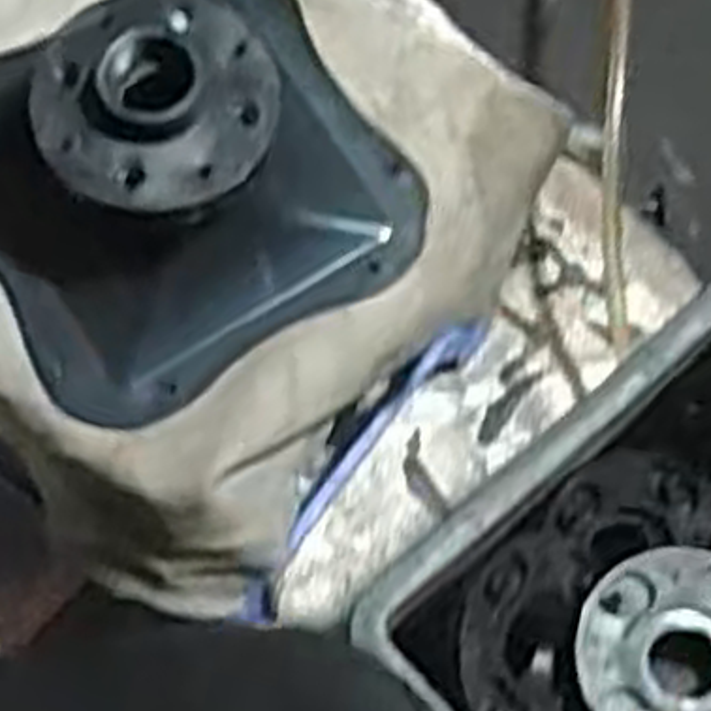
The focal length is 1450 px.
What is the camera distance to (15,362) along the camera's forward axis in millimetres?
613

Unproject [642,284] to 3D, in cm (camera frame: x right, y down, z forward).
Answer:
(17.6, -4.2, 90.4)

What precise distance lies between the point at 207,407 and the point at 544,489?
148mm

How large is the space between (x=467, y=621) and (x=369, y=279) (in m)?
0.15

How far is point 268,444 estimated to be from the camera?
0.61m

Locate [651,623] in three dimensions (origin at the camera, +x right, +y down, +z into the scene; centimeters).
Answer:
(12.9, 11.7, 63.0)

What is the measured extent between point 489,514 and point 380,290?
10.7 centimetres

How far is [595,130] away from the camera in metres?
0.94

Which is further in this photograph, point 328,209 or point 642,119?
point 642,119

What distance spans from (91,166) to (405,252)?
0.15m

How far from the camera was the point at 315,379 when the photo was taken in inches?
24.43

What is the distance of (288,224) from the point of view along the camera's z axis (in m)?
0.62

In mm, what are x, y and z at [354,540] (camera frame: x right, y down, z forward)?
(0, 109, 847)

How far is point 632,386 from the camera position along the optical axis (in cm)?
63.4

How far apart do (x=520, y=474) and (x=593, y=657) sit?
0.08m

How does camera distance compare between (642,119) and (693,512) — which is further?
(642,119)

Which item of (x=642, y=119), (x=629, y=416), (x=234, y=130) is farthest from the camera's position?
(x=642, y=119)

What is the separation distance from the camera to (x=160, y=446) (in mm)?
601

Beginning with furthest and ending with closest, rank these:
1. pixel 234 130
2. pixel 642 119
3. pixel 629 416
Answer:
pixel 642 119, pixel 629 416, pixel 234 130

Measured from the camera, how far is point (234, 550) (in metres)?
0.64

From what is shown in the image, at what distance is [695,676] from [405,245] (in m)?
0.23

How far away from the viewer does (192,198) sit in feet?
1.87
